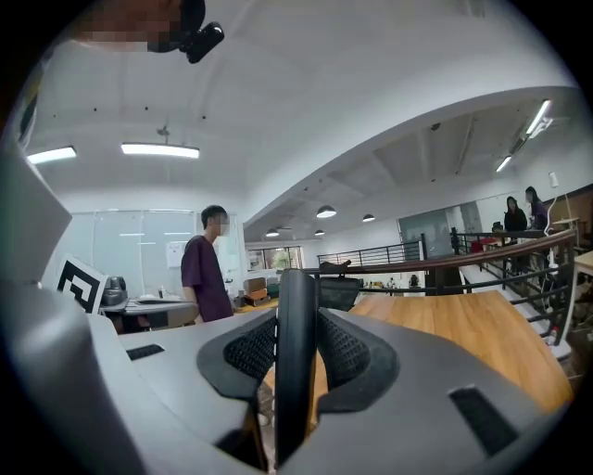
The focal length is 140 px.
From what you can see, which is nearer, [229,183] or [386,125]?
[386,125]

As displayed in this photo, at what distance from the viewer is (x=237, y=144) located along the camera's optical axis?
2762 millimetres

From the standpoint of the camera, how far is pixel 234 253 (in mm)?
3332

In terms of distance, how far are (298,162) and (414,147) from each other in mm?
3996

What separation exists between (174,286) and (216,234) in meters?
2.390

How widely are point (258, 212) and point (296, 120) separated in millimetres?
1954

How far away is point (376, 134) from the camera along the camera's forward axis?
3.569 ft

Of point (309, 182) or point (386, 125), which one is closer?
point (386, 125)

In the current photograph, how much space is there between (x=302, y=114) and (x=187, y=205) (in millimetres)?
3059

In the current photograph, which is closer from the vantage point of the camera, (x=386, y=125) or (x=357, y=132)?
(x=386, y=125)

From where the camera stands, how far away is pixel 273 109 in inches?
83.91

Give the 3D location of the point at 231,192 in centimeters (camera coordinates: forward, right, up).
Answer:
(338.8, -175.9, 119.4)

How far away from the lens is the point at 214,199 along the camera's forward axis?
10.220 ft

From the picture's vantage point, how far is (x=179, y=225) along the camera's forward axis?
2528 mm

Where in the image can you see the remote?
[295,353]

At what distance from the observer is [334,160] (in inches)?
58.98

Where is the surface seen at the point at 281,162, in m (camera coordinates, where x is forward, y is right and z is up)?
(2.291, -0.296, 1.326)

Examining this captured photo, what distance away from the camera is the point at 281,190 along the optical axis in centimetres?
227.0
